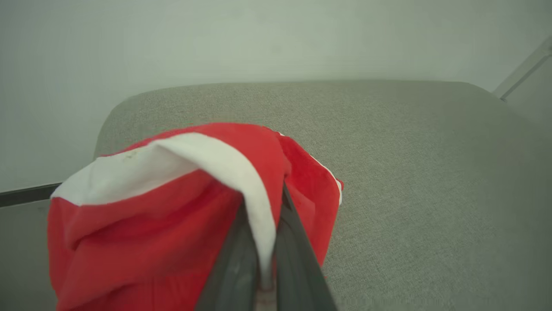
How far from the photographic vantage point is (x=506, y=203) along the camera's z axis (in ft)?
0.913

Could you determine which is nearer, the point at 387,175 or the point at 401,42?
the point at 387,175

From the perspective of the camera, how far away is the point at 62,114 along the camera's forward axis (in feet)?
1.230

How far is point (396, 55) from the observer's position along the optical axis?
0.457m

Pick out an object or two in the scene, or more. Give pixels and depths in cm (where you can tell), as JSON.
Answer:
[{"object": "seat", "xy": [409, 172], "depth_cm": 27.3}, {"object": "red garment", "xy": [142, 233]}]

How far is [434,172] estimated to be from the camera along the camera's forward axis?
28.2 cm

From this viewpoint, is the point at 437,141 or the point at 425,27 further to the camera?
the point at 425,27

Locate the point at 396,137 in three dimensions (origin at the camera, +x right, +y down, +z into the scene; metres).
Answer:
(0.177, -0.052, 0.310)

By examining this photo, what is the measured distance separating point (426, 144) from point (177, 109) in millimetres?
353

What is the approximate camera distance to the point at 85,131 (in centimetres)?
42.0

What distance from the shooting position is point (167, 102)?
0.260m

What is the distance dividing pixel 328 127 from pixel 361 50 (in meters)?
0.254

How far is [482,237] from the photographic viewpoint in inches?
9.42

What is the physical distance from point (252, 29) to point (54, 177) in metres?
0.587

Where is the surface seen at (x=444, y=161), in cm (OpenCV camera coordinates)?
(24.4, -1.6, 30.0)

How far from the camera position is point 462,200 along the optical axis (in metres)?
0.264

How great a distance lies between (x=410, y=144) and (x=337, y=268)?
0.734 feet
